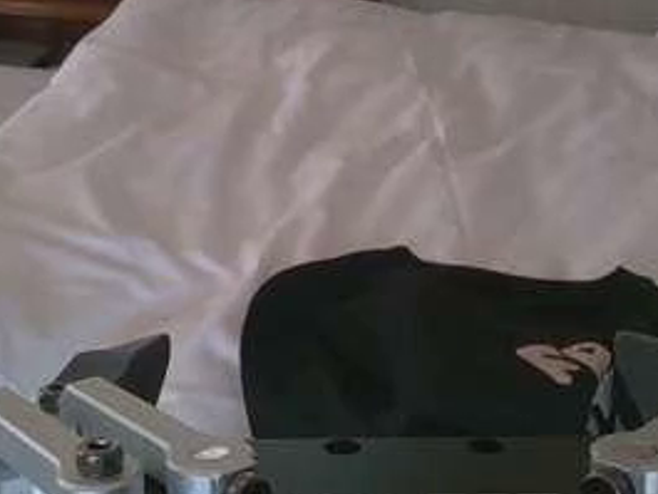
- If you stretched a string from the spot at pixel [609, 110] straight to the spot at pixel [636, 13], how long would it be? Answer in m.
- About 2.80 metres
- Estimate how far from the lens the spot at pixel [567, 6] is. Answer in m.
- About 3.84 metres
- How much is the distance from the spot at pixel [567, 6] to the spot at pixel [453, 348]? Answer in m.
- About 3.51 metres
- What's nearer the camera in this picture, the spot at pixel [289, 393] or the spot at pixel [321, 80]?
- The spot at pixel [289, 393]
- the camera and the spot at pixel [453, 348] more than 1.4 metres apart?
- No
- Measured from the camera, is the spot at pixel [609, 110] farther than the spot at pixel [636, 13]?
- No
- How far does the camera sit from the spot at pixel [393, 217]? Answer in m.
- About 0.88 metres
